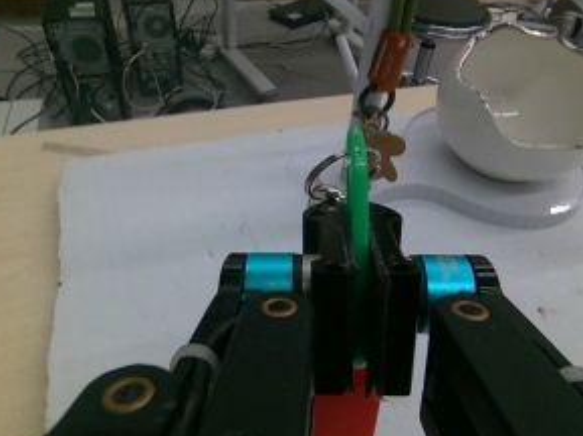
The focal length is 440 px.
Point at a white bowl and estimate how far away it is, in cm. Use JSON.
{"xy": [527, 101], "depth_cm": 40.9}
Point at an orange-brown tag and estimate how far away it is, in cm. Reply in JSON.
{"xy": [394, 45], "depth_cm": 26.7}
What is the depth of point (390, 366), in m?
0.083
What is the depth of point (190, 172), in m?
0.373
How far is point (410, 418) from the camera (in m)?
0.243
